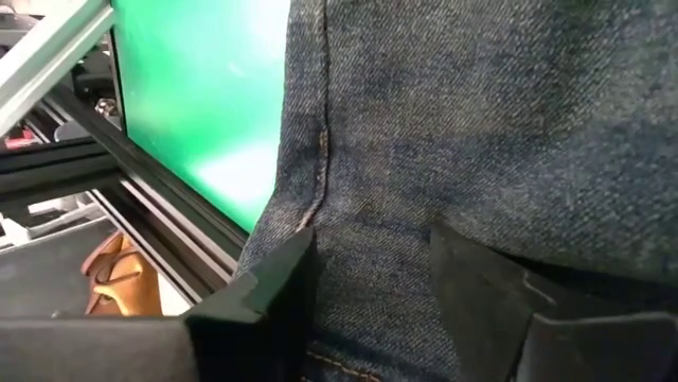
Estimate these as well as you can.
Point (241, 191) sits 17.7 cm from the camera.
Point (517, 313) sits 6.2 cm from the camera.
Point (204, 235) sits 18.3 cm from the camera.
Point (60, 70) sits 20.3 cm from the camera.
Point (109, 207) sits 24.5 cm from the camera.
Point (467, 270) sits 8.0 cm from the camera.
